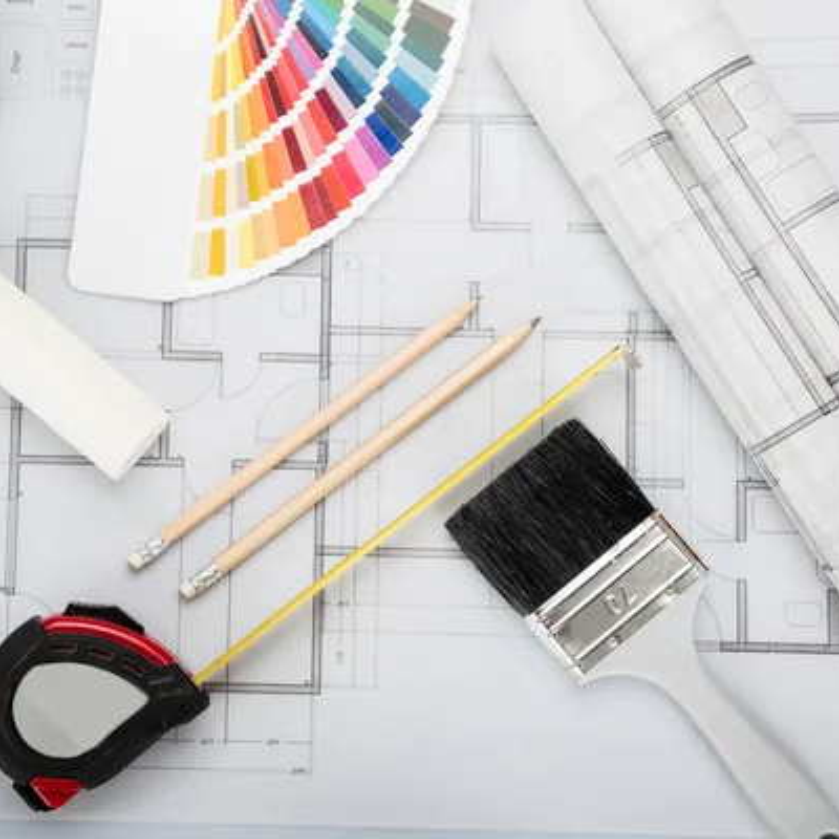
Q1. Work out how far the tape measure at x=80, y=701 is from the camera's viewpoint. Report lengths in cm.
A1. roughly 84.9 cm

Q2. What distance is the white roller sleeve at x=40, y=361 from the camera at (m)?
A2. roughly 0.874 m

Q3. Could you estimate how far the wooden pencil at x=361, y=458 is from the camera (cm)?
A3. roughly 88.1 cm

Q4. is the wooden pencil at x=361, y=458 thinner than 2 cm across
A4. yep

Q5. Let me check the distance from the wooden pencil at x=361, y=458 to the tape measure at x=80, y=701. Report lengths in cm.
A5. roughly 15.4 cm

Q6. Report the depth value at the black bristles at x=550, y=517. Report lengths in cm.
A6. roughly 86.9 cm

